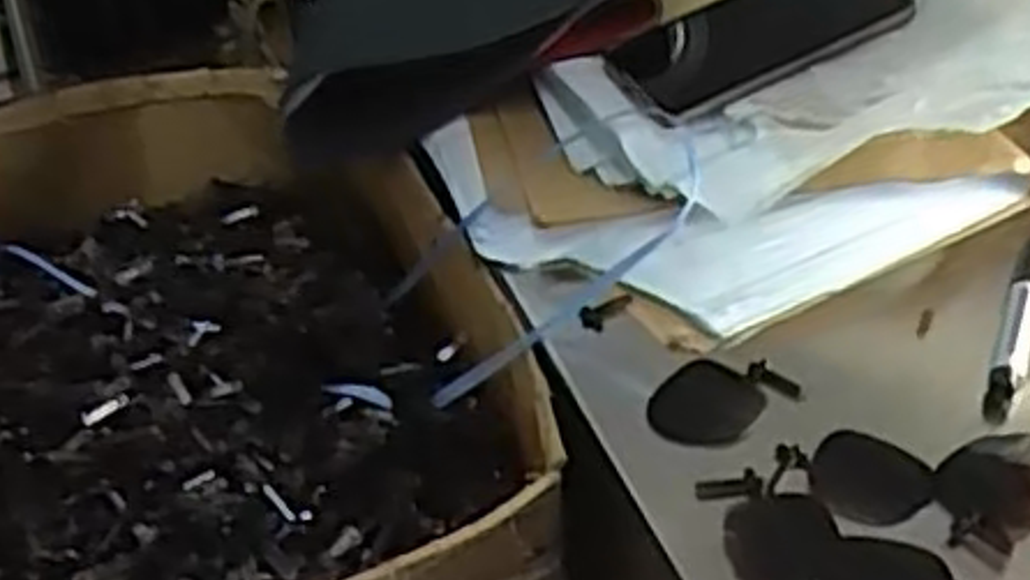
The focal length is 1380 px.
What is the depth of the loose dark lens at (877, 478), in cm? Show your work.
Edge pixels: (806, 478), (934, 478)
Actual size ≈ 5.6 cm
Size in pixels = 934 - 806 = 128 px
Depth = focal length · actual size / size in pixels = 1380 · 5.6 / 128 = 60.4 cm
